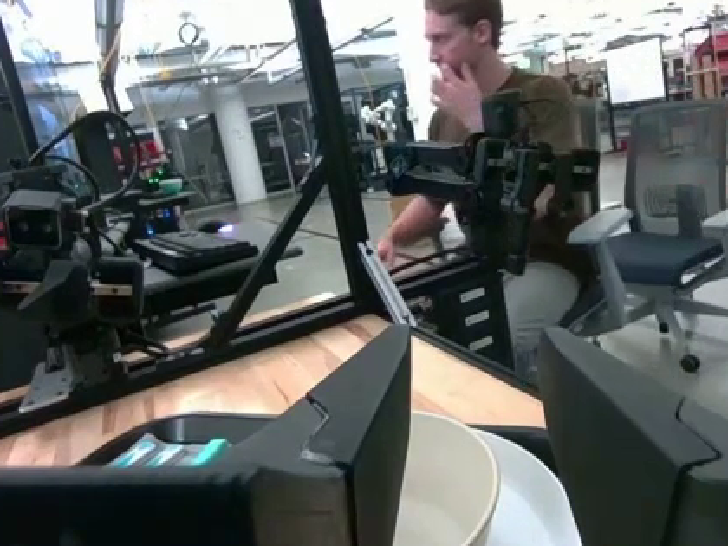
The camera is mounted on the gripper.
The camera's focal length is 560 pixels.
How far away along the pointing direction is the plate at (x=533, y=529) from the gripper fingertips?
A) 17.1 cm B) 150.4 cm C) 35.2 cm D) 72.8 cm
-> A
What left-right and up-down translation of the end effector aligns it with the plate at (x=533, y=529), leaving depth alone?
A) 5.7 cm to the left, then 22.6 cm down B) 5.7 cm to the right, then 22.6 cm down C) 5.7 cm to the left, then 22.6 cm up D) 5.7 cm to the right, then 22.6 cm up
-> B
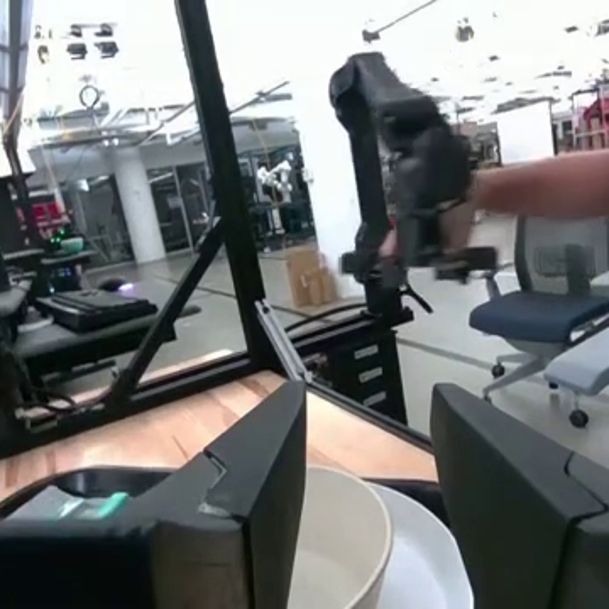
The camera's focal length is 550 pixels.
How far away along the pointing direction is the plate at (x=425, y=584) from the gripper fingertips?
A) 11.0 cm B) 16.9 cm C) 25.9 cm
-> B
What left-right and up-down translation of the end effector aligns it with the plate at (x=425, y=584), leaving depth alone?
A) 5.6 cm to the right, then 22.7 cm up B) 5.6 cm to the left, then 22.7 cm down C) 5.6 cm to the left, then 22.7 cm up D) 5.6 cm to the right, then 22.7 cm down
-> D
